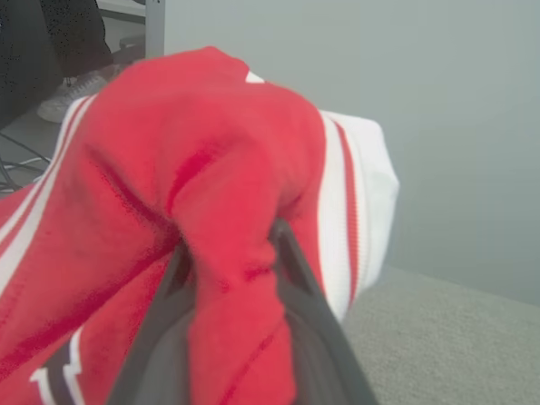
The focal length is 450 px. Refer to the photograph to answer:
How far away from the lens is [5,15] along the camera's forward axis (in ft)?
3.703

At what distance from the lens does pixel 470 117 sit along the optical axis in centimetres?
51.0

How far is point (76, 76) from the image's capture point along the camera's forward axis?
1402 millimetres

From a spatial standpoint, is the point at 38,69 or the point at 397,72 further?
the point at 38,69

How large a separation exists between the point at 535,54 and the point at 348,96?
0.638 ft

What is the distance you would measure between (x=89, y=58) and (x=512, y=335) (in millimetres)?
1444

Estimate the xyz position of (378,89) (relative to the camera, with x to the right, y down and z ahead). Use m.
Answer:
(0.125, -0.131, 0.526)

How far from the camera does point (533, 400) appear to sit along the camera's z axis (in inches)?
8.87

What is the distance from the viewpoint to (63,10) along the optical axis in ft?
4.112

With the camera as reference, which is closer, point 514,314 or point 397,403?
point 397,403

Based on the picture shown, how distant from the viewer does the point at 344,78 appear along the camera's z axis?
20.86 inches

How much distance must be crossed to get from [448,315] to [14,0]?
1.313m

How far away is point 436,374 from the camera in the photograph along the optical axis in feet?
0.759

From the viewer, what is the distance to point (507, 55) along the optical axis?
47.1 cm

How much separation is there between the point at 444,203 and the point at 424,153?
0.236ft

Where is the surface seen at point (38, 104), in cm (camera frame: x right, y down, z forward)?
(-73.4, -31.0, 136.6)

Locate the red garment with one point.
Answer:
(172,216)
